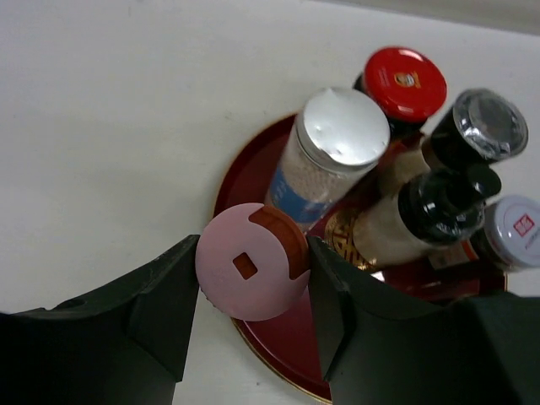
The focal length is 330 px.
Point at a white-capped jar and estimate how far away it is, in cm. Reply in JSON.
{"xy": [340, 134], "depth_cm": 19.9}
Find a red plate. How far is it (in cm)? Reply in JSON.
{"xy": [283, 342], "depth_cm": 29.5}
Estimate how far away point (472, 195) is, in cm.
21.4
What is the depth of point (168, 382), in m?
0.101
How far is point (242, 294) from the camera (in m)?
0.127
